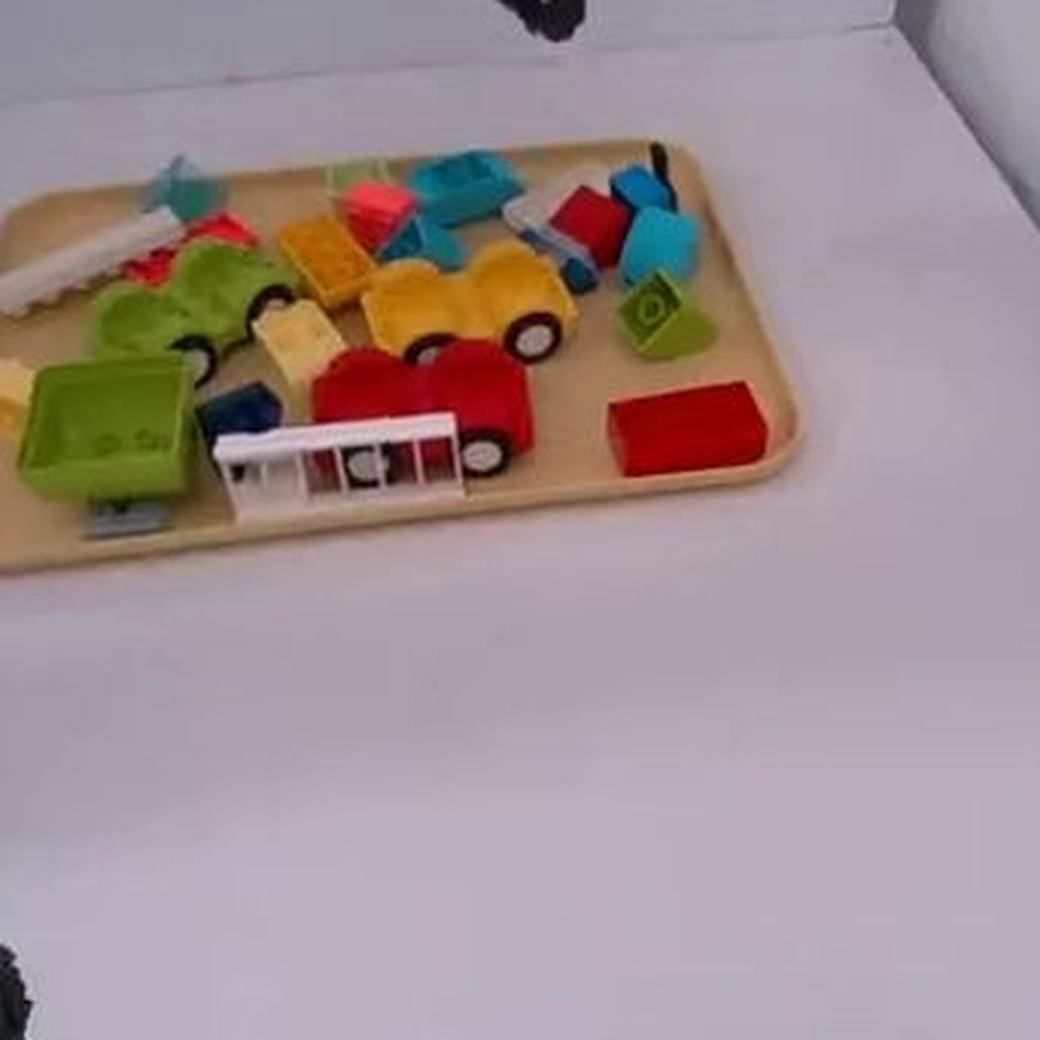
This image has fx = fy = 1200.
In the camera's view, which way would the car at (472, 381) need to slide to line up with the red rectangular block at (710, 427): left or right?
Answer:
Right
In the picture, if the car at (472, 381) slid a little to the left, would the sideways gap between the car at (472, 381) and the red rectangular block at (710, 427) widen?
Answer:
Yes
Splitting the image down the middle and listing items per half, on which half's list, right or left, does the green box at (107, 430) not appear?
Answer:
Right
